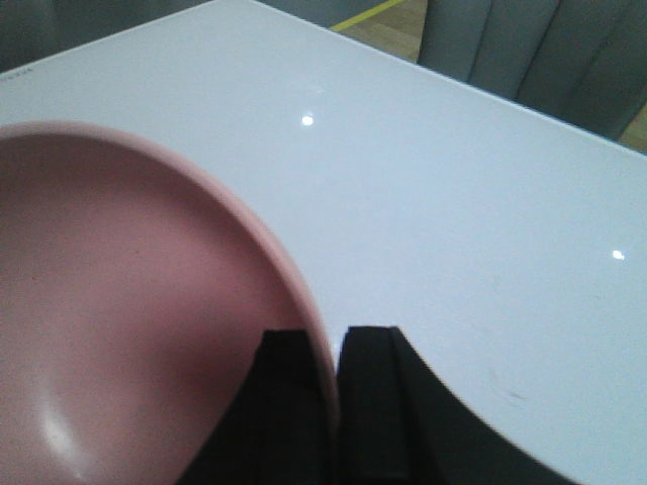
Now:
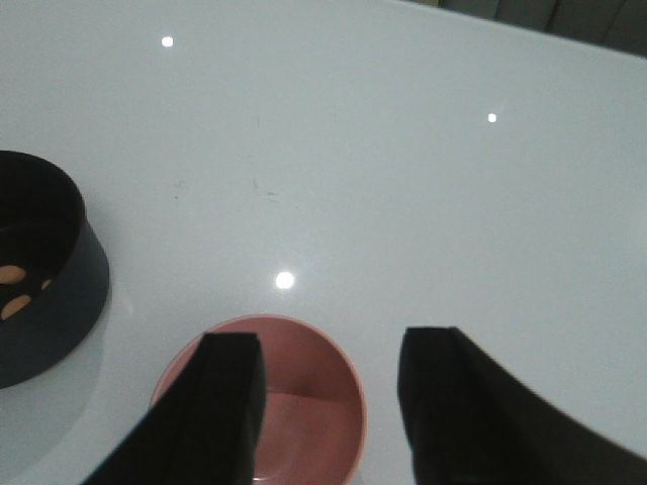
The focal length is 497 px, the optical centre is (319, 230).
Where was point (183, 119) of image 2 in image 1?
[401, 260]
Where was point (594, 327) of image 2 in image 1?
out of view
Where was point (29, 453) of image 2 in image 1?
out of view
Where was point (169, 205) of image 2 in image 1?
hidden
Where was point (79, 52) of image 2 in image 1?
[291, 153]
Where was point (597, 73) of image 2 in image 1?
out of view
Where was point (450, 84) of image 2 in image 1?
out of view
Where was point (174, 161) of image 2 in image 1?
[389, 315]
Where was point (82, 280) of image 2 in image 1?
out of view
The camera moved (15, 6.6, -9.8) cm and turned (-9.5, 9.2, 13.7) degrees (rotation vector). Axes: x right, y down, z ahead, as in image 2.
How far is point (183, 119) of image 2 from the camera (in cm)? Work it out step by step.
In image 1: (401, 260)
Lens distortion: small
Without the rotation = (401, 260) rotated by (9.5, -9.2, -13.7) degrees = (316, 167)
Shift in x = 316 − 183 = 133 px
Pixels from centre = 316 − 319 = -3 px
Depth = (focal length × move right − pixels from centre × move ahead) ÷ shift = (497 × 15 − (-3) × (-9.8)) ÷ 133 = (7455 − 29.4) ÷ 133 = 7425.6 ÷ 133 = 55.8 cm
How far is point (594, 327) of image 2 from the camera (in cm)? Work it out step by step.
In image 1: out of view, so can't triangulate
Depth by eye ≈ 42.6 cm
